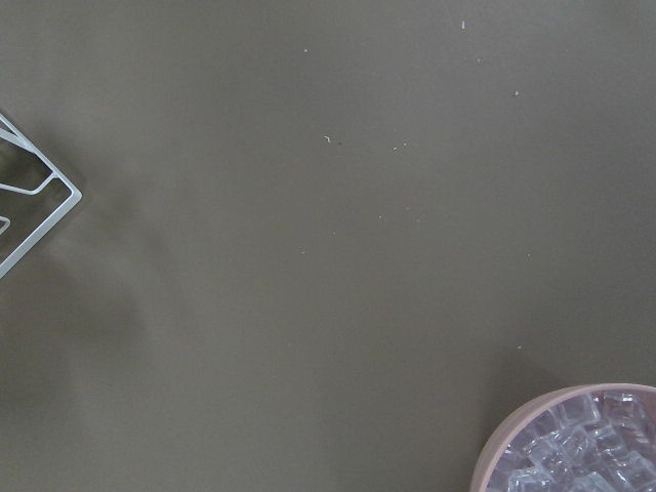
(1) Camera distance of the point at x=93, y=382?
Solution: 40.0 cm.
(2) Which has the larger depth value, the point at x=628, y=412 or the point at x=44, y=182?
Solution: The point at x=44, y=182.
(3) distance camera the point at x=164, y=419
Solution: 39.7 cm.
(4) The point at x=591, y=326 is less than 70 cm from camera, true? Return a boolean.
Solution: True
